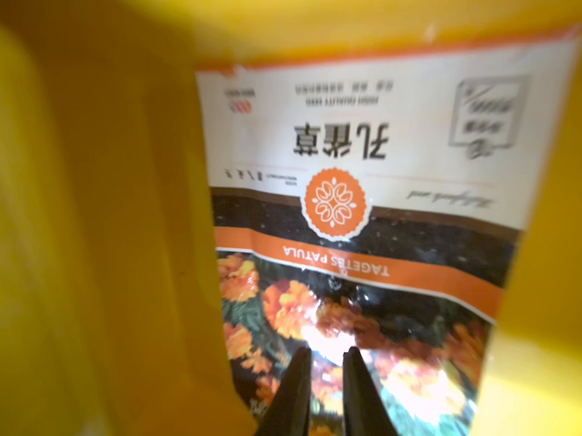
The distance from the camera to the spot at pixel (482,72) is 6.0 centimetres.
The seed bags @ (362,188) lie at a distance from the spot at pixel (293,135) of about 3.2 centimetres.
The picture puts the spot at pixel (459,268) at a depth of 7.6 centimetres.
In camera coordinates, the spot at pixel (309,91) has a depth of 8.6 centimetres.
The camera is separated from the seed bags @ (362,188) by 8.5 centimetres.
Looking through the camera, the spot at pixel (293,135) is about 9.3 centimetres away.
The 3D distance between the spot at pixel (375,337) and the spot at pixel (309,91) comes to 9.2 centimetres.
The distance of the spot at pixel (406,328) from the spot at pixel (277,337) is about 6.2 centimetres.
